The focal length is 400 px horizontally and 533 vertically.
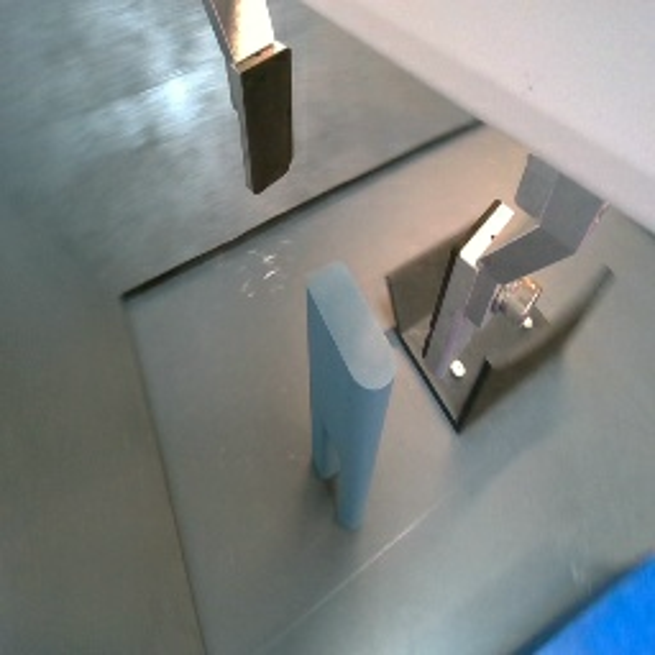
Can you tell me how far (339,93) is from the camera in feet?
1.363

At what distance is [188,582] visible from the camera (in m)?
0.256

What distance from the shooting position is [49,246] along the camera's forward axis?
32.9 centimetres

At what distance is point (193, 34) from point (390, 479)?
0.340 m

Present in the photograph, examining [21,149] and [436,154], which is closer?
[21,149]

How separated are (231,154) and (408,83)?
0.695 ft

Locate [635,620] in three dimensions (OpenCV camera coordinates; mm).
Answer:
(167, 115, 211)

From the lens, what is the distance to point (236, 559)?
0.887ft

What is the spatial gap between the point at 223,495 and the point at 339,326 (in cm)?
17.0

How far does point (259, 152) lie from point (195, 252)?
0.254 m

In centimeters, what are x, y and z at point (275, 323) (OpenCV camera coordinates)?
(-4.0, -0.4, 35.7)

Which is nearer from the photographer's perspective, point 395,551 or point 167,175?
point 395,551

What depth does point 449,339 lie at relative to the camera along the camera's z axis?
12.2 cm

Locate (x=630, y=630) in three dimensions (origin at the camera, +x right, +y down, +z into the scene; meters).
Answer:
(0.162, 0.118, 0.208)

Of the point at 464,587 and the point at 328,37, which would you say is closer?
the point at 464,587

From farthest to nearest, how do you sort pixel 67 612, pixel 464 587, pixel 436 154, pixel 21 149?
pixel 436 154, pixel 21 149, pixel 464 587, pixel 67 612

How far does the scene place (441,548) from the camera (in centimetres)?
27.4

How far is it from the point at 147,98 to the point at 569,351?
40.8 cm

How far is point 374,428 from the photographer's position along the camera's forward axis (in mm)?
181

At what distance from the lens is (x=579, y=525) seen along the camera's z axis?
280 mm

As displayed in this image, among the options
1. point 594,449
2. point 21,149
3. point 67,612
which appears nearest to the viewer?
point 67,612

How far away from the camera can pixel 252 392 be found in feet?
1.072

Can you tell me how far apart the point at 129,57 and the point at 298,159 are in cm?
16.4
